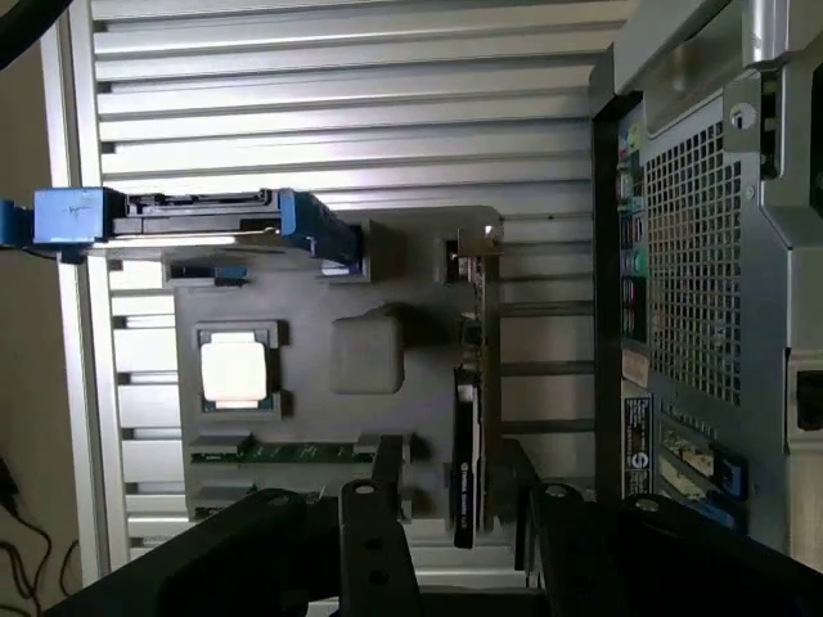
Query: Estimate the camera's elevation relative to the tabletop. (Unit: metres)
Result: approx. 0.34 m
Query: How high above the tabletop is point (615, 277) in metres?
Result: approx. 0.02 m
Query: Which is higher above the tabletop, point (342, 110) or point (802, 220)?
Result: point (802, 220)
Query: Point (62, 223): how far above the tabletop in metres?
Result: approx. 0.16 m
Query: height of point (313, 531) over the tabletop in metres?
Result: approx. 0.24 m
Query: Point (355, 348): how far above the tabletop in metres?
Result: approx. 0.15 m
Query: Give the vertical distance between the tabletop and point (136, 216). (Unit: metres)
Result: approx. 0.16 m
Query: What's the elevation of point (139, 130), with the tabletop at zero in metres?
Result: approx. 0.00 m
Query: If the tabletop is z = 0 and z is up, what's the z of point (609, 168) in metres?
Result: approx. 0.02 m
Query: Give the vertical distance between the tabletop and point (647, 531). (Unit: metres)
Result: approx. 0.24 m
